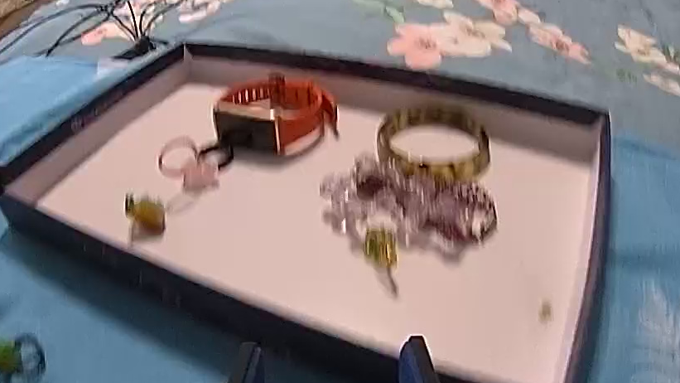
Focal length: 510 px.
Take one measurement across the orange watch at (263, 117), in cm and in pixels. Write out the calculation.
Physical span: about 7.2 cm
Edges: (216, 133), (332, 96)
Span in the image = sqrt((332 - 216)^2 + (133 - 96)^2) = 122 px
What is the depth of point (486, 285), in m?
0.205
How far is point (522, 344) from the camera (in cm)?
18.2
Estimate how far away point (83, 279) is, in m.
0.224
